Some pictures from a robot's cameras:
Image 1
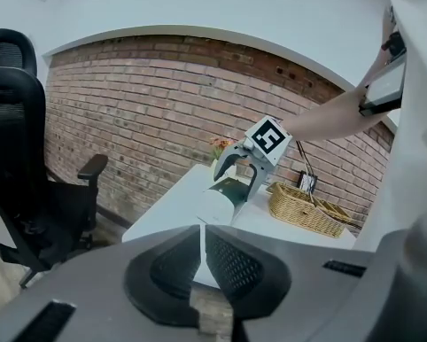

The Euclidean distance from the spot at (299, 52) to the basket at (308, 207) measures 66.0 centimeters.
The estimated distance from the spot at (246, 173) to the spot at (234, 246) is 69.8 centimeters.
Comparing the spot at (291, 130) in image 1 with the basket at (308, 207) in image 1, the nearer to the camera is the spot at (291, 130) in image 1.
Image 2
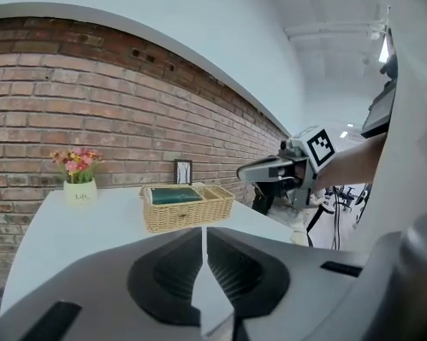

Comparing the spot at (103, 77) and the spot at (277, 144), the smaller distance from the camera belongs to the spot at (103, 77).
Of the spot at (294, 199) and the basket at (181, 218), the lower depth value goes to the spot at (294, 199).
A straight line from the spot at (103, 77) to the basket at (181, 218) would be 62.0 centimeters long.
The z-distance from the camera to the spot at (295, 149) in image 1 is 68.6 centimeters.
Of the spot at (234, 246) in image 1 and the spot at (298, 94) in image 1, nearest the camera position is the spot at (234, 246) in image 1.
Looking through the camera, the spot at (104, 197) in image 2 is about 40.7 centimeters away.
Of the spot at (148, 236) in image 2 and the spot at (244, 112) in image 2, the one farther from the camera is the spot at (244, 112) in image 2.
